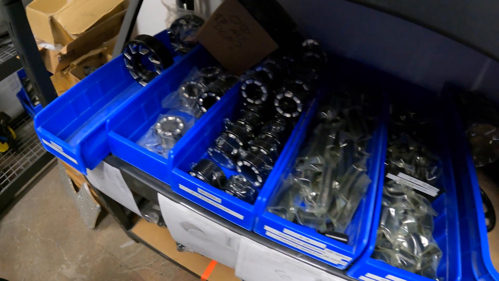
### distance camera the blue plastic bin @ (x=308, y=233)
54 centimeters

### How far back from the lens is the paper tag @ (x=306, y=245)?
56 centimeters

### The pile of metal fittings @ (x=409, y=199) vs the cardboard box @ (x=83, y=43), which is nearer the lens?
the pile of metal fittings

